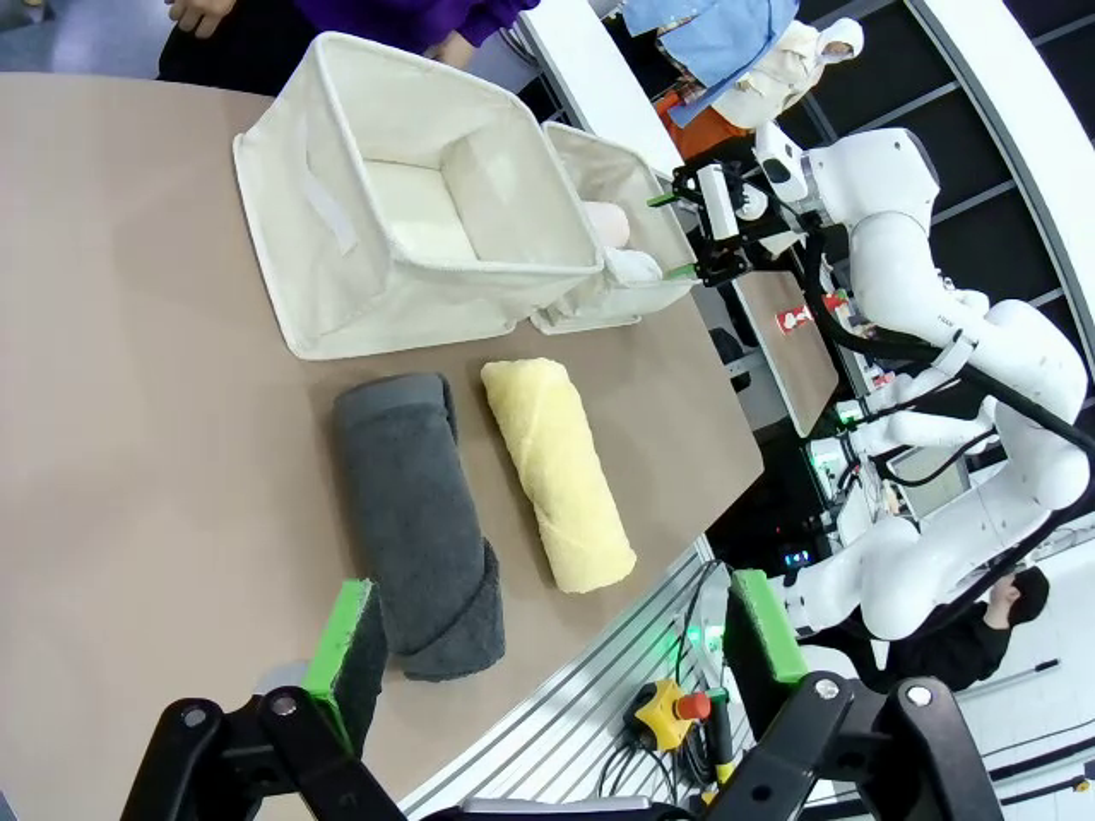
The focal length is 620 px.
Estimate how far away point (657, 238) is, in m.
0.866
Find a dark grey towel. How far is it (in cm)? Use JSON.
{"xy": [420, 522], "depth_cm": 38.9}
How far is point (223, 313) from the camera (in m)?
0.396
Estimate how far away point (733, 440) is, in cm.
105.1
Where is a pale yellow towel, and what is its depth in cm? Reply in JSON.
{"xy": [556, 471], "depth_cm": 53.8}
